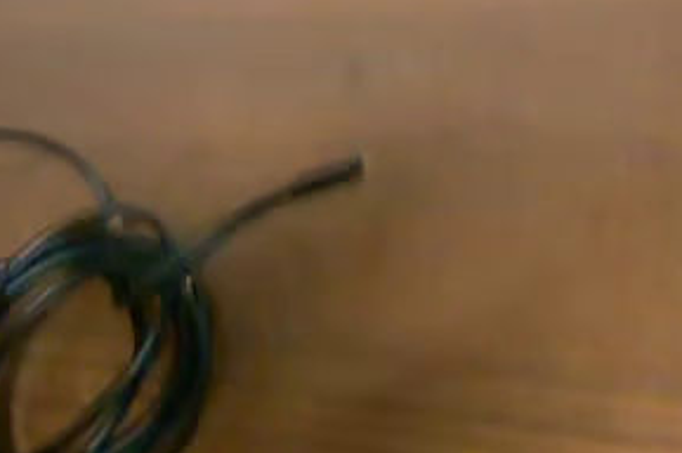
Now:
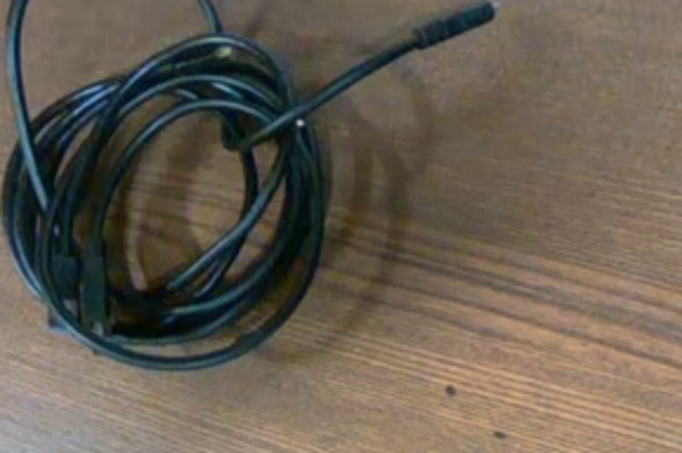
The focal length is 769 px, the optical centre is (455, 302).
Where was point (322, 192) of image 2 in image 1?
[209, 341]
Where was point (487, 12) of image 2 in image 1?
[355, 162]
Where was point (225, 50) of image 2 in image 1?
[115, 220]
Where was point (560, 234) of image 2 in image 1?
[445, 353]
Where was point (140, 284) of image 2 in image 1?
[23, 452]
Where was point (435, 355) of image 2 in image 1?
out of view
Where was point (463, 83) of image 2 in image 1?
[345, 235]
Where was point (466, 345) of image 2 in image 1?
out of view
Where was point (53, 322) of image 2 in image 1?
out of view
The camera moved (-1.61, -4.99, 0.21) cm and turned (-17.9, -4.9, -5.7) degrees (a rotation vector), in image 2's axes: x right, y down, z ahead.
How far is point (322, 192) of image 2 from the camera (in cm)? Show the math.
Same point in image 1: (209, 341)
Lens distortion: small
Without the rotation = (209, 341) rotated by (17.9, 4.9, 5.7) degrees = (282, 76)
Shift in y = 76 − 192 = -116 px
Pixels from centre = 76 − 302 = -226 px
Depth = (focal length × move down − pixels from centre × move ahead) / shift = (769 × (-4.99) − (-226) × 0.21) / (-116) = (-3837.31 − (-47.46)) / (-116) = -3789.85 / (-116) = 32.7 cm
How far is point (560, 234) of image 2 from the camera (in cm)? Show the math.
Same point in image 1: (445, 353)
Lens distortion: small
Without the rotation = (445, 353) rotated by (17.9, 4.9, 5.7) degrees = (519, 111)
Shift in y = 111 − 234 = -123 px
Pixels from centre = 111 − 302 = -191 px
Depth = (focal length × move down − pixels from centre × move ahead) / shift = (769 × (-4.99) − (-191) × 0.21) / (-123) = (-3837.31 − (-40.11)) / (-123) = -3797.2 / (-123) = 30.9 cm
